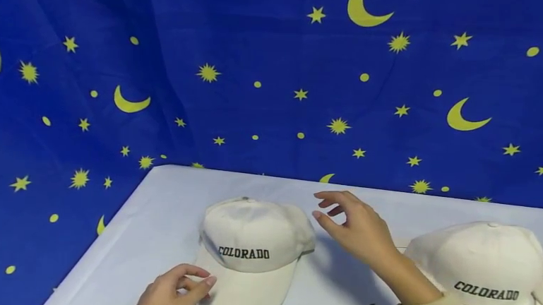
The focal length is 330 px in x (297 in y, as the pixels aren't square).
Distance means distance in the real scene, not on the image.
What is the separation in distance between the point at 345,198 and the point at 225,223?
0.193 meters

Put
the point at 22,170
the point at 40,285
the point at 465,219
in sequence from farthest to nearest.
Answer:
the point at 465,219
the point at 40,285
the point at 22,170

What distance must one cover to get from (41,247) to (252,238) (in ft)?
1.089

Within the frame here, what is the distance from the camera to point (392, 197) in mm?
689

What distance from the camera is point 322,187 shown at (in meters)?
0.732

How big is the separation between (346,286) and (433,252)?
0.153 m

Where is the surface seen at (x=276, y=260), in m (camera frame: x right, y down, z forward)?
(0.009, 0.198, 0.530)

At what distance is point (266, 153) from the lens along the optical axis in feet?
2.425

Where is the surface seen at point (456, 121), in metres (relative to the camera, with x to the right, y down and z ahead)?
(0.330, -0.059, 0.602)

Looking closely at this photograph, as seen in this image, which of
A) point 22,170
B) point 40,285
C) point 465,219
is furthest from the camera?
point 465,219

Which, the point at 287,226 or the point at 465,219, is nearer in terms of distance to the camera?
the point at 287,226

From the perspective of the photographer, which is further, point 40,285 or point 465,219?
point 465,219

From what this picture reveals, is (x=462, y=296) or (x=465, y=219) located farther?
(x=465, y=219)

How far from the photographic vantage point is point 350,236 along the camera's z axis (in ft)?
1.472

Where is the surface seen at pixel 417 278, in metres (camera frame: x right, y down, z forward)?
(0.187, 0.179, 0.405)

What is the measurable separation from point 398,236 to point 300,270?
0.633 ft

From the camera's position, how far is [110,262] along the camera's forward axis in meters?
0.595

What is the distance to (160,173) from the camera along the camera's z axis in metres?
0.795

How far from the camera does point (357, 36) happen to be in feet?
1.815

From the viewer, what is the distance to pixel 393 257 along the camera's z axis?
425mm

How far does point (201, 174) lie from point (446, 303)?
581 millimetres

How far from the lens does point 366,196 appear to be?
2.261 feet

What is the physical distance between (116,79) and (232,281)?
45.7 cm
